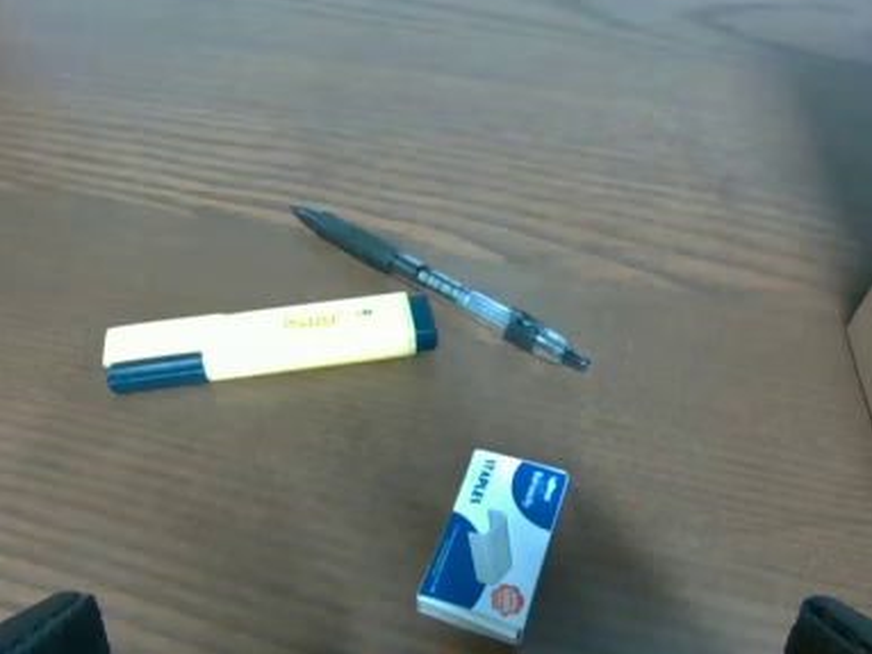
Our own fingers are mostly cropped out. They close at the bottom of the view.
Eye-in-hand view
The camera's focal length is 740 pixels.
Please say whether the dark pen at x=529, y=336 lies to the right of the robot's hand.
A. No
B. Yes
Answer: B
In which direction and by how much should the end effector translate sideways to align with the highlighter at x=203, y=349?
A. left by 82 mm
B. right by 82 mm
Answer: A
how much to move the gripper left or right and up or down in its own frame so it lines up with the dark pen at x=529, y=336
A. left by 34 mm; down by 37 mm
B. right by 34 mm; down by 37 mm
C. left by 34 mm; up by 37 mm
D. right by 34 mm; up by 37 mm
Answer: B
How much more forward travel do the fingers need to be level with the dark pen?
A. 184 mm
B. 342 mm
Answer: A
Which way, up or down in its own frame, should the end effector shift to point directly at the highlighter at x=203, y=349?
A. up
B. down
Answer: B
